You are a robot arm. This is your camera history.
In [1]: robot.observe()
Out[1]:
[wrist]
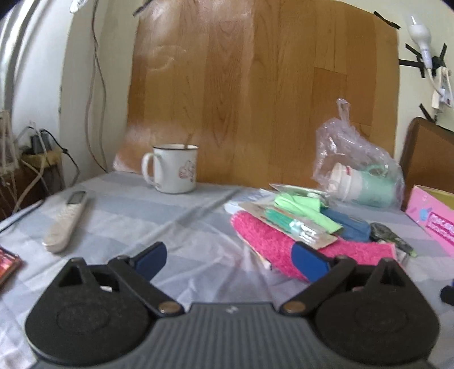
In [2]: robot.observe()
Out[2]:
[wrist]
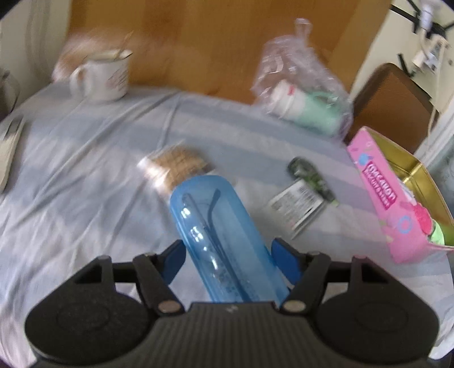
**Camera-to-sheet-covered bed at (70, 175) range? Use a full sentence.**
The estimated depth of the sheet-covered bed at (70, 175) from the camera is 194 mm.

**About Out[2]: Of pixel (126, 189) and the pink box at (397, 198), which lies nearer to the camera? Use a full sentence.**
Of the two, pixel (126, 189) and the pink box at (397, 198), the one nearest the camera is pixel (126, 189).

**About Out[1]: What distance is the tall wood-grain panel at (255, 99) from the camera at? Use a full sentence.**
The estimated depth of the tall wood-grain panel at (255, 99) from the camera is 485 mm.

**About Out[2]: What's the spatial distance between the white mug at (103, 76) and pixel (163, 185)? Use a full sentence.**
From the white mug at (103, 76) to pixel (163, 185) it is 240 mm.

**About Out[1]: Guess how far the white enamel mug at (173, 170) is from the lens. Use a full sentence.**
The white enamel mug at (173, 170) appears at a camera distance of 381 mm.

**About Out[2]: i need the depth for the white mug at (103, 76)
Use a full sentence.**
Along the camera's viewing axis, the white mug at (103, 76) is 268 mm out.

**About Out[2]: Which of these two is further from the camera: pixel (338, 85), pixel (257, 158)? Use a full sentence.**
Comparing pixel (338, 85) with pixel (257, 158), the object at greater depth is pixel (338, 85).

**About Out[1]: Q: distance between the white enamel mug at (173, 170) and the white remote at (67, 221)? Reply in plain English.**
Straight-line distance, the white enamel mug at (173, 170) to the white remote at (67, 221): 212 mm.

